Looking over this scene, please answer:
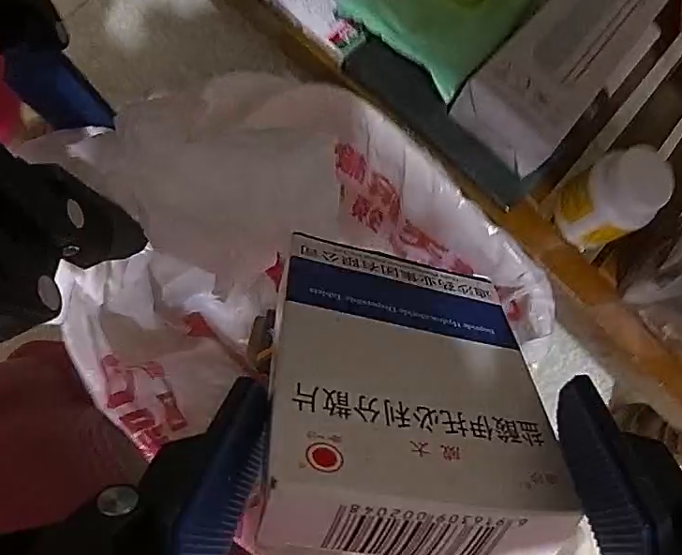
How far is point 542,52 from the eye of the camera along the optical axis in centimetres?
31.4

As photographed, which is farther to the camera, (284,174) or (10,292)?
(284,174)

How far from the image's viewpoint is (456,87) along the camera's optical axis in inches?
13.16

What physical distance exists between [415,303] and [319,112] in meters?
0.220

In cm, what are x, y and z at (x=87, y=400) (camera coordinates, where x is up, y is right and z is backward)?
(-9.8, -20.2, -41.9)

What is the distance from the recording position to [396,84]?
0.359 meters

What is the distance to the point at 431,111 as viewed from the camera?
1.171ft

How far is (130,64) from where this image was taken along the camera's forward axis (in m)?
0.547

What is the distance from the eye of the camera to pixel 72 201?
12.3cm

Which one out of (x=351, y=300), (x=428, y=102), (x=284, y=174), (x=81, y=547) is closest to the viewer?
(x=81, y=547)

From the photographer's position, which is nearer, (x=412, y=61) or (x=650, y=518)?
(x=650, y=518)

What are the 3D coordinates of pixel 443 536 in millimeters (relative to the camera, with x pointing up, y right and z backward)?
(-48, 18, -98)

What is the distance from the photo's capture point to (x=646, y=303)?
34.6cm

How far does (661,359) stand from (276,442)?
35.9 centimetres

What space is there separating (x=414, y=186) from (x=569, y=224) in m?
0.109

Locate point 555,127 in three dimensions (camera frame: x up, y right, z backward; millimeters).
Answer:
(86, 123, -309)

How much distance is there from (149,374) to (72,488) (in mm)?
89

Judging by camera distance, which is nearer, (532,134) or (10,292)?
(10,292)

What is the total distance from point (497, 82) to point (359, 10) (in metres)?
0.097

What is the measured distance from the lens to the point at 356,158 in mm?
365

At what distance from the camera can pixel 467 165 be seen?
0.356m

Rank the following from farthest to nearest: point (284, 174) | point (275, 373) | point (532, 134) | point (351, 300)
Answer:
point (532, 134), point (284, 174), point (351, 300), point (275, 373)

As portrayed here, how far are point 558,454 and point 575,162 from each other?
31.8cm
